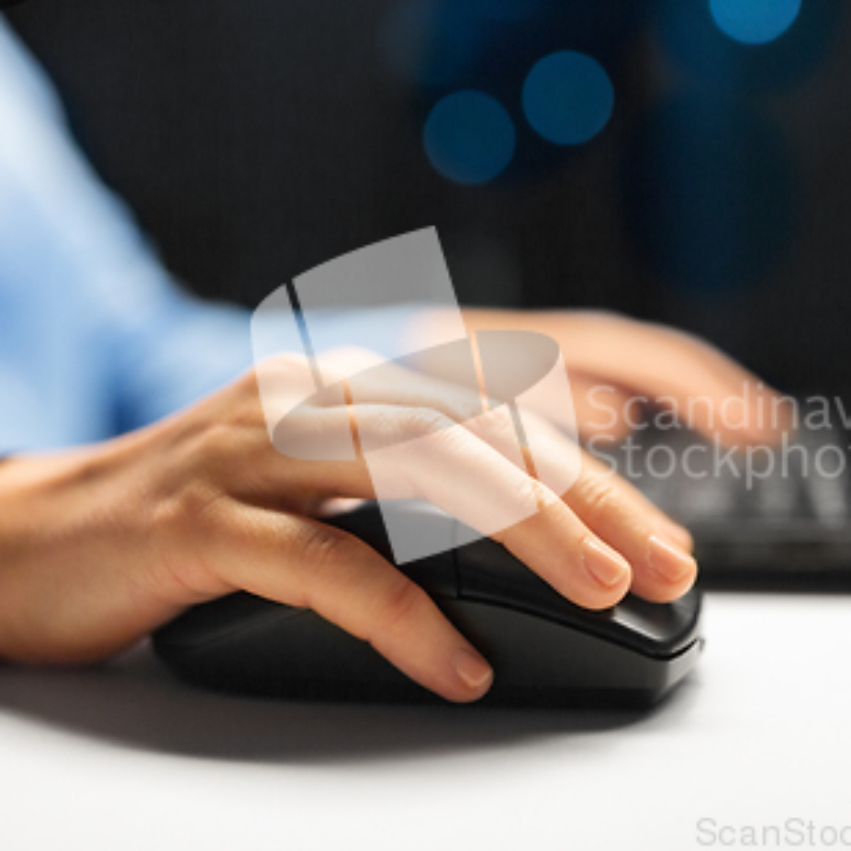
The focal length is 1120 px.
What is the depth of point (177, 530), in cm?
21.0
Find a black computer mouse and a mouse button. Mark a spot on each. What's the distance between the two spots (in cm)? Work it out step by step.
Black computer mouse: at (477, 610), depth ~ 20.5 cm
Mouse button: at (549, 604), depth ~ 20.3 cm
Offset in the image plane ~ 1.3 cm
Depth offset = 20.5 - 20.3 = 0.2 cm
Distance = sqrt(offset in the image plane**2 + depth offset**2) = sqrt(1.3**2 + 0.2**2) = 1.3 cm
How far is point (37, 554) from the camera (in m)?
0.22
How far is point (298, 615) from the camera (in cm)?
20.8
